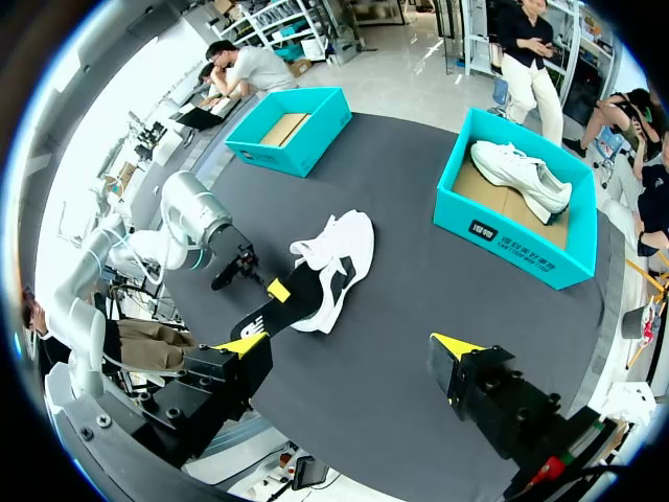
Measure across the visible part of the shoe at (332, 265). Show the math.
True size ≈ 23.5 cm
Opposite edges: (331, 216), (334, 325)
Size in the image = √((334 - 331)² + (325 - 216)²) = 109 px
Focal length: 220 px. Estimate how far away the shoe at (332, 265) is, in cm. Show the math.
Distance from the camera = focal length × true size / size in the image = 220 × 23.5 / 109 = 47.4 cm
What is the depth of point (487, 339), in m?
0.373
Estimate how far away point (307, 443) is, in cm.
39.8
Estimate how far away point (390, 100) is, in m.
1.774
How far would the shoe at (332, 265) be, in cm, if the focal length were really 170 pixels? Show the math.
Distance from the camera = focal length × true size / size in the image = 170 × 23.5 / 109 = 36.7 cm
